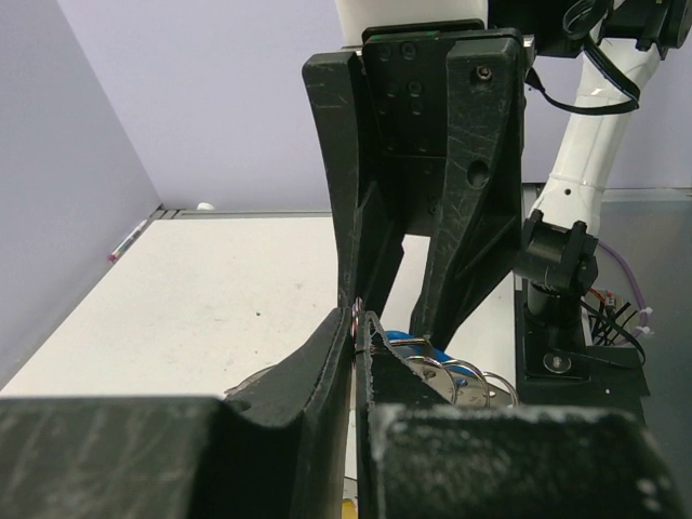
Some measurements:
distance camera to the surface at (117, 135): 94.0 cm
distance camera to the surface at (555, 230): 48.1 cm
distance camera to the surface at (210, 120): 88.9 cm
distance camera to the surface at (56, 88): 81.0 cm
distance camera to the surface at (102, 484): 3.1 cm
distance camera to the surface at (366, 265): 19.7 cm
